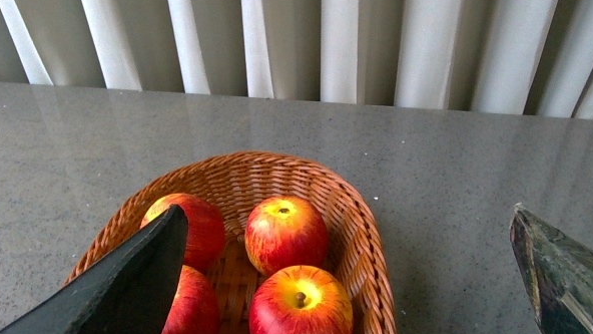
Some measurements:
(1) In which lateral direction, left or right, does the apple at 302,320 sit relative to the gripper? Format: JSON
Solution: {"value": "left"}
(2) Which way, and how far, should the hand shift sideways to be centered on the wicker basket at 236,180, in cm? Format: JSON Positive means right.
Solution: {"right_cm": -8.5}
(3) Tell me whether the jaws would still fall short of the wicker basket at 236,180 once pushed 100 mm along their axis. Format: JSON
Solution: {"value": true}
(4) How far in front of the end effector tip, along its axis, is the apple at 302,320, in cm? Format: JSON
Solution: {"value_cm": 8.1}
